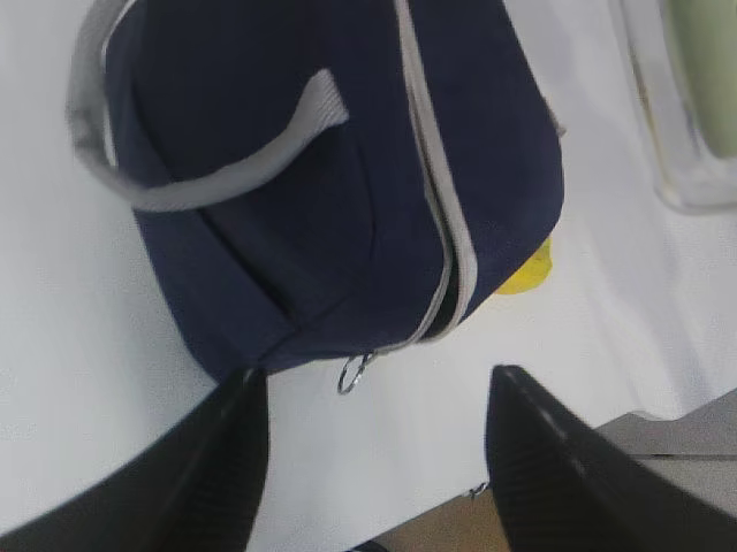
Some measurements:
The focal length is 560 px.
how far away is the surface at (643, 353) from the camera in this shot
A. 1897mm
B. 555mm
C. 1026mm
B. 555mm
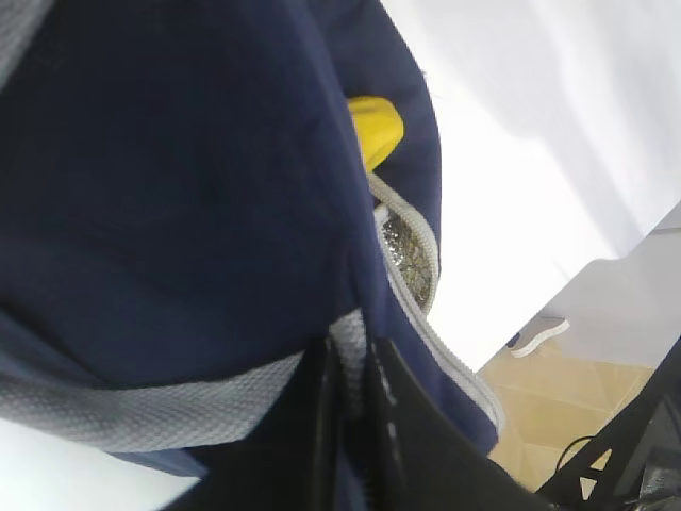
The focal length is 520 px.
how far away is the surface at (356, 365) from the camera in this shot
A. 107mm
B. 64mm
A. 107mm
